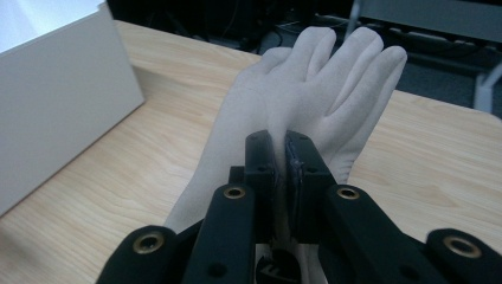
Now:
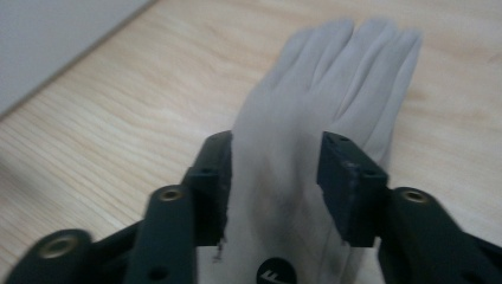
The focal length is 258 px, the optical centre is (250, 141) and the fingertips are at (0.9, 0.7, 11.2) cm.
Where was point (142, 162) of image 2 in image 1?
[113, 238]
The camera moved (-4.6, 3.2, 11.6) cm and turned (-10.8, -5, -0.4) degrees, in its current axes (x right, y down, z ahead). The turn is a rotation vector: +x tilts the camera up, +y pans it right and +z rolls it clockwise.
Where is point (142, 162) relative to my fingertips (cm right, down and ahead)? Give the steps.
In image 1: (113, 238)
Lens distortion: small
With the camera's turn undone = (113, 238) rotated by (10.8, 5, 0.4) degrees = (146, 182)
Shift in y = 182 - 162 = 20 px
Pixels from centre = 182 - 141 = 41 px
Depth = (focal length * move down - pixels from centre * move ahead) / shift = (258 * 3.2 - 41 * 11.6) / 20 = (825.6 - 475.6) / 20 = 350 / 20 = 17.5 cm
Right of the camera = (x - centre x) * depth / focal length = (142 - 250) * 17.5 / 258 = -7.3 cm
Down from the camera = (y - centre y) * depth / focal length = (162 - 141) * 17.5 / 258 = 1.4 cm
From the fingertips = (right, down, depth) - fingertips = (-7.3, 1.4, 17.5) - (0.9, 0.7, 11.2) = (-8.2, 0.7, 6.3) cm
Between the fingers? no
